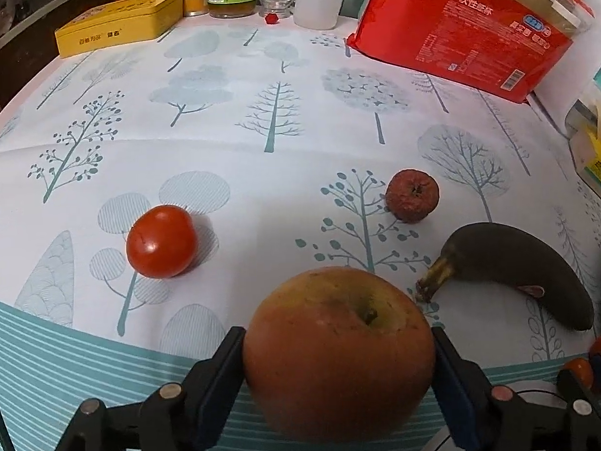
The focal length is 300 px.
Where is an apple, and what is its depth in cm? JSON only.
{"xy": [338, 353], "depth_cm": 8.0}
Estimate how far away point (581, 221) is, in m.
0.243
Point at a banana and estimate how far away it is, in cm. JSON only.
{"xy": [481, 252], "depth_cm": 15.3}
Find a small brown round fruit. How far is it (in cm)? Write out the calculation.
Position in the image: (411, 192)
Opposite edges: (393, 176), (430, 213)
Span in the image = sqrt((430 - 393)^2 + (213 - 176)^2) = 52 px
True span ≈ 2.9 cm
Depth = focal length * true span / span in the image = 300 * 2.9 / 52 = 16.7 cm
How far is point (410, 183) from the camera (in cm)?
16.2
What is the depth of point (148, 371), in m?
0.110
